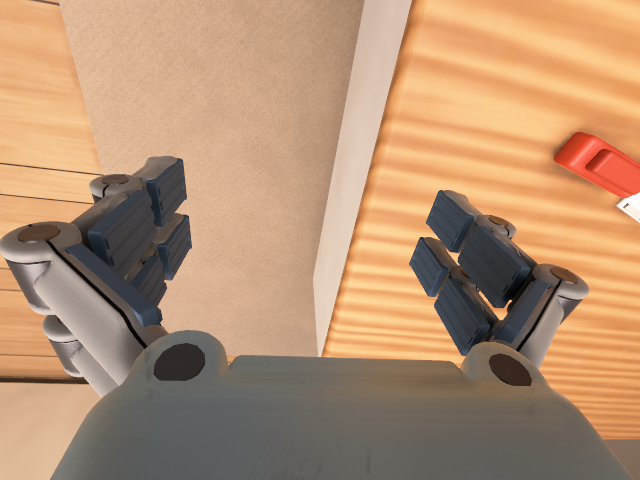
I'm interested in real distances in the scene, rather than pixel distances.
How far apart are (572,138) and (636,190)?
4.34 inches

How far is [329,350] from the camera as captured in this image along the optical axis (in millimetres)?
616

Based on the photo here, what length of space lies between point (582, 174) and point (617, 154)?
3.9cm

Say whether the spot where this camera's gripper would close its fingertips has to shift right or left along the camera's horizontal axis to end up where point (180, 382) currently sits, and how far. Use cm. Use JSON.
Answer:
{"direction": "left", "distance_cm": 1.8}

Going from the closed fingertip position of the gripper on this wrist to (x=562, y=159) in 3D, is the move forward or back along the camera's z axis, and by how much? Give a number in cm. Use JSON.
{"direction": "forward", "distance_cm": 23.9}

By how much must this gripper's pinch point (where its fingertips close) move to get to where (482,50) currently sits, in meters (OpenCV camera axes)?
(0.189, -0.204, 0.181)

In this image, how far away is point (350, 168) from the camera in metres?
0.776

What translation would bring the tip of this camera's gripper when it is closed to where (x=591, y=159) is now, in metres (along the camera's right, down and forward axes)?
(0.353, -0.093, 0.225)

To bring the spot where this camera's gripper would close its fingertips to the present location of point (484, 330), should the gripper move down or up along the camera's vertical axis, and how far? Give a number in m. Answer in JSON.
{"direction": "down", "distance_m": 0.045}

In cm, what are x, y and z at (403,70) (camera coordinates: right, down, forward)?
(9.8, -19.8, 33.9)

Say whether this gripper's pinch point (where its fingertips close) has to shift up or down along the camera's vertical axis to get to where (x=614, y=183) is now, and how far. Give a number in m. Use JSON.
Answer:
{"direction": "up", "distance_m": 0.063}

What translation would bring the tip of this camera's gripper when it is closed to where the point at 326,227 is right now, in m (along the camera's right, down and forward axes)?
(0.028, -0.036, 0.937)

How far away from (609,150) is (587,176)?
1.59 inches

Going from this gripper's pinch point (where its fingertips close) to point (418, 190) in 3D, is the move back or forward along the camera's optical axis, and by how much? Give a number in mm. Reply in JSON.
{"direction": "forward", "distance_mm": 272}

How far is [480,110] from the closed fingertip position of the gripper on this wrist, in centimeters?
33.5

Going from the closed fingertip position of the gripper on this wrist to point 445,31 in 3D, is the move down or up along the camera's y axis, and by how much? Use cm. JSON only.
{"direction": "up", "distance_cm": 21.7}

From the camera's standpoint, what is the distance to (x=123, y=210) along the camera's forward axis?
0.282 feet

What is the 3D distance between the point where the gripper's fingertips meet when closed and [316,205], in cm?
108.2

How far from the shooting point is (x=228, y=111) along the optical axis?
100.2 centimetres

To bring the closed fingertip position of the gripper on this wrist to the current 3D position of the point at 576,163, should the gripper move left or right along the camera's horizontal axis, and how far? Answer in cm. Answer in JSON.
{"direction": "right", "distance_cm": 33.6}
